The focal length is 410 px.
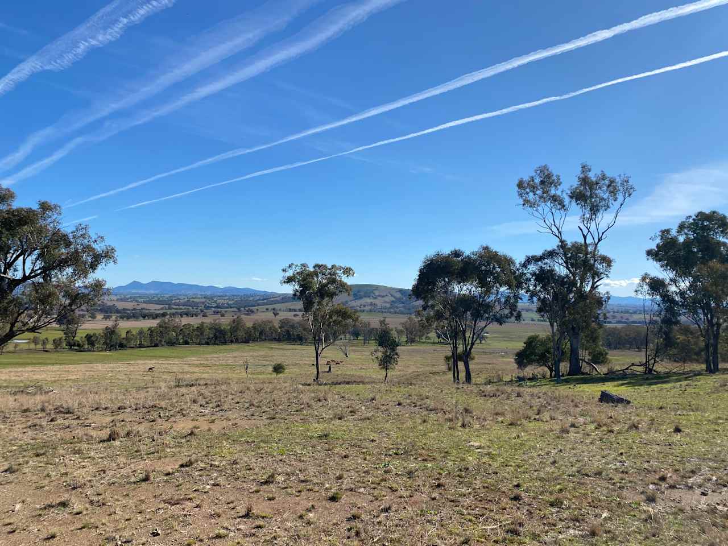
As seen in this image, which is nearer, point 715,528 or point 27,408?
point 715,528

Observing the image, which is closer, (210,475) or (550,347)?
(210,475)

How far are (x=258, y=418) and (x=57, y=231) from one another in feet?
61.3

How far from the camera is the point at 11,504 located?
32.7 ft

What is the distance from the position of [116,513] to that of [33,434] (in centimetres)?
1160

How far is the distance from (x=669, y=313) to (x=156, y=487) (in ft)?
185

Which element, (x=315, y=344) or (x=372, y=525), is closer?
(x=372, y=525)

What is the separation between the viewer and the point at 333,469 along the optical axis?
12.1 meters

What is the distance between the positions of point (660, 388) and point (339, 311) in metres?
31.2

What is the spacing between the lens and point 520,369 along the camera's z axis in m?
64.9

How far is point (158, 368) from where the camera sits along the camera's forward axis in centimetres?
7825

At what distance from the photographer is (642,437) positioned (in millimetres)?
14914

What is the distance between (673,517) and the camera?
840 centimetres

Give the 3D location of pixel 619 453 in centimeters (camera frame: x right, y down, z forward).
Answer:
(812, 572, 1300)

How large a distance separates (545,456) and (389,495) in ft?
19.2

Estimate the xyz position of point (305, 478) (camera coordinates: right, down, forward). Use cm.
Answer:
(-165, 575, 1144)

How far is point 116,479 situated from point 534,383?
38.3 m

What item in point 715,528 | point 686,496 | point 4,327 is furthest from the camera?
point 4,327

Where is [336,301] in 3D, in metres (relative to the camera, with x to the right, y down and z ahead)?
(-3.55, 3.77, 53.69)

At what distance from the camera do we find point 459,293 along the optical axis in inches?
1783

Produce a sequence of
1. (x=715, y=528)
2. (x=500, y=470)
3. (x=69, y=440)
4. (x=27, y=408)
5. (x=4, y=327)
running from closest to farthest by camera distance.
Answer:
(x=715, y=528) → (x=500, y=470) → (x=69, y=440) → (x=27, y=408) → (x=4, y=327)

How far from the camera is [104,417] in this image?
21219mm

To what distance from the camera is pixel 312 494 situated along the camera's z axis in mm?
10367
